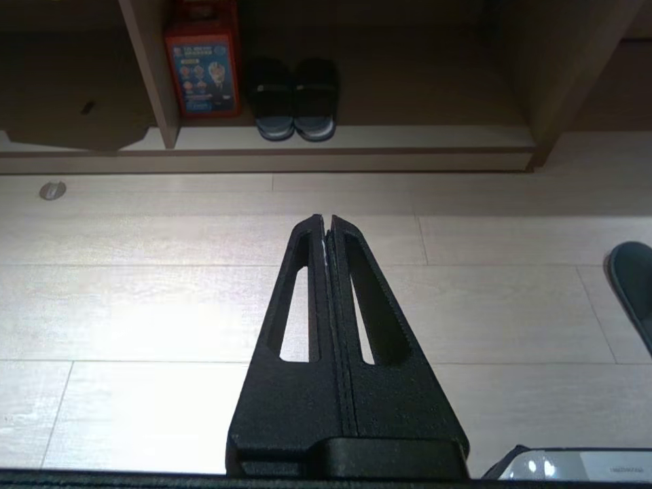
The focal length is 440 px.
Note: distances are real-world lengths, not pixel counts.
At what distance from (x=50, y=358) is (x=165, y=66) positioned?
597 mm

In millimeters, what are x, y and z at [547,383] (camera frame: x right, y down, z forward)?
(361, 228, 752)

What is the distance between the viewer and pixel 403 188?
38.99 inches

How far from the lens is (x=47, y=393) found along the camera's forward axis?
68.5 centimetres

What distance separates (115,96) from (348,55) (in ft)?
1.93

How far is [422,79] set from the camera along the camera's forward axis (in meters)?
1.09

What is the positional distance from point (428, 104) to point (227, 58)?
1.529ft

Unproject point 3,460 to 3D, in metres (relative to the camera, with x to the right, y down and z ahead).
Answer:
(-0.474, 0.318, 0.598)

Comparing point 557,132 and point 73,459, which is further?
point 557,132

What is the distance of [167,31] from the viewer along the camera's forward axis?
0.85 m

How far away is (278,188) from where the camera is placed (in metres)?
0.97

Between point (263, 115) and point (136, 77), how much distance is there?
371 millimetres

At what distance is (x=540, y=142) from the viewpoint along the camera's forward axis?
3.178 ft

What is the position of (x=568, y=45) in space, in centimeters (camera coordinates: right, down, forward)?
(45.2, -37.3, 86.8)

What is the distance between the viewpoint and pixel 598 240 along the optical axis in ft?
3.05

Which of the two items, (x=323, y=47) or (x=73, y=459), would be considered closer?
(x=73, y=459)

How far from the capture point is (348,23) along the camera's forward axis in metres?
1.22

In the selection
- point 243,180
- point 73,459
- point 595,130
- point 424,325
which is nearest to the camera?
point 73,459

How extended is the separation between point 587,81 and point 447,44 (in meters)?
0.43

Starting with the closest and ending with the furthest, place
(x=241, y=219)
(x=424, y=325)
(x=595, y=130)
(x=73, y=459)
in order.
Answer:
(x=73, y=459) → (x=424, y=325) → (x=241, y=219) → (x=595, y=130)

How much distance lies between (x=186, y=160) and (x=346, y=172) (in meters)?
0.36

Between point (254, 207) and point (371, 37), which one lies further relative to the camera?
point (371, 37)

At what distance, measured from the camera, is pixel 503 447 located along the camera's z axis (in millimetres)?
679
